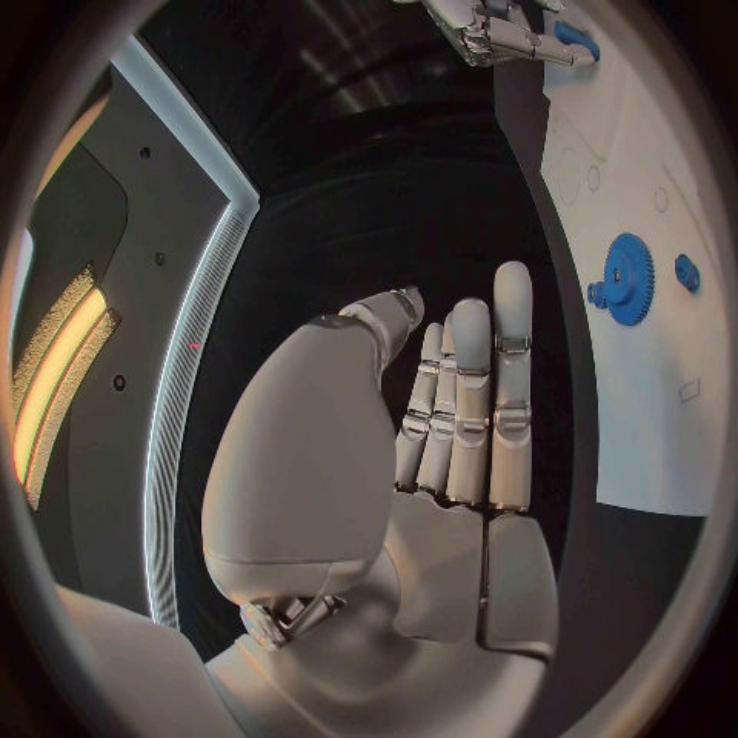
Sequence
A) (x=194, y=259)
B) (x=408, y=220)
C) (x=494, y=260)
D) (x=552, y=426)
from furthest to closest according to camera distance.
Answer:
(x=194, y=259) > (x=408, y=220) > (x=494, y=260) > (x=552, y=426)

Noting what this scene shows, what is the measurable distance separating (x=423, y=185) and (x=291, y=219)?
31.08 inches

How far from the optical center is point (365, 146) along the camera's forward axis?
105.4 centimetres

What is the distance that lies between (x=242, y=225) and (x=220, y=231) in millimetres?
177

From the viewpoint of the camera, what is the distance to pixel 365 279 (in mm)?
805

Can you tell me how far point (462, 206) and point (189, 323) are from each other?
1.641m

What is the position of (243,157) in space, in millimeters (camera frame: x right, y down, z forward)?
(-978, -1298, 1096)

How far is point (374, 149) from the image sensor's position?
3.328 feet

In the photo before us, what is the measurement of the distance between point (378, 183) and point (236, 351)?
41.02 inches

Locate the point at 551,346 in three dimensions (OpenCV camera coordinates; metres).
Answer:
(0.578, -0.060, 0.526)

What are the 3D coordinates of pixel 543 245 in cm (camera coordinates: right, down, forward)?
(66.5, -38.7, 59.2)

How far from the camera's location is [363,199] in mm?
925

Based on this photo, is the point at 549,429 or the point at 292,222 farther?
the point at 292,222

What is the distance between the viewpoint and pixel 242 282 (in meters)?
1.129

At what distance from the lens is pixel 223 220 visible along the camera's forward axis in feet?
3.801

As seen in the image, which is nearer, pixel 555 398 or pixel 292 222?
pixel 555 398

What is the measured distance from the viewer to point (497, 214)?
2.225 feet

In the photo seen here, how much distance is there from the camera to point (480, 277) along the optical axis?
65.3 cm

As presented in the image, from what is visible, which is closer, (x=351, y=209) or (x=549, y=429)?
(x=549, y=429)

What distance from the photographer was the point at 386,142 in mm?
1001

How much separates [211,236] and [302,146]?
81.7 cm

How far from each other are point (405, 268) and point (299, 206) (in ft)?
2.774

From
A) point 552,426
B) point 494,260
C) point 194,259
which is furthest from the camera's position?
point 194,259
